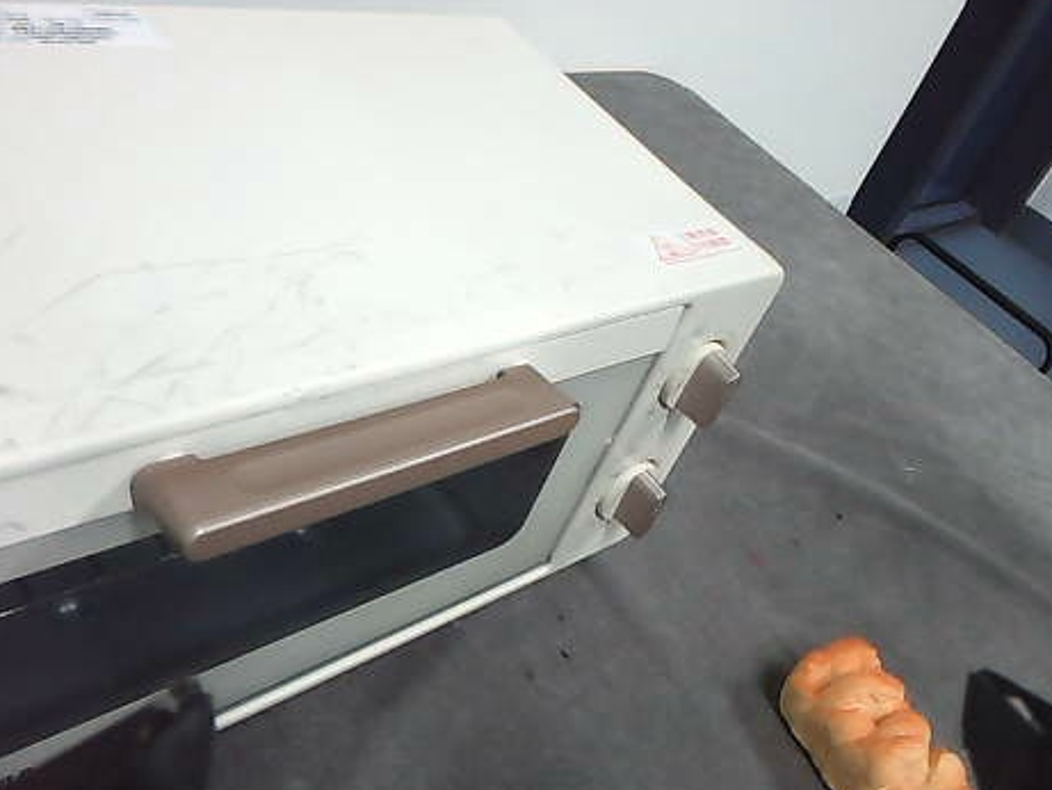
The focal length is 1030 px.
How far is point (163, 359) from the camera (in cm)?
26.8
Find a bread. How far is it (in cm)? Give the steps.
Position in the image: (877, 743)
Edge pixels: (827, 787), (920, 713)
Span in the image = sqrt((920 - 827)**2 + (787 - 713)**2) = 119 px
Real span ~ 5.7 cm
Depth = focal length * real span / span in the image = 1030 * 5.7 / 119 = 49.3 cm
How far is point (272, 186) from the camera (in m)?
0.340
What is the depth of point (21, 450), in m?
0.235
